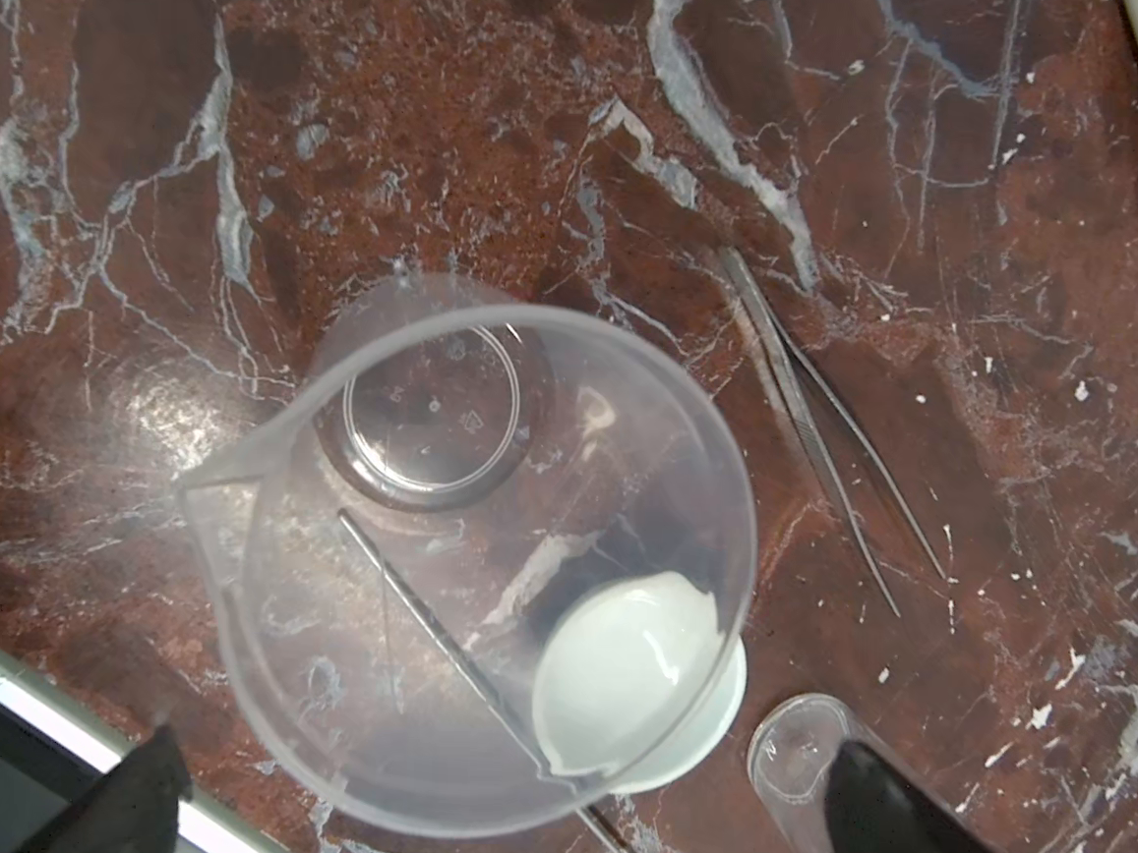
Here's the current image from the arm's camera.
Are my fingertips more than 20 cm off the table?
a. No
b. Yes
a. No
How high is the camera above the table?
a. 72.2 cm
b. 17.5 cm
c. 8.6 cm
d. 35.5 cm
b. 17.5 cm
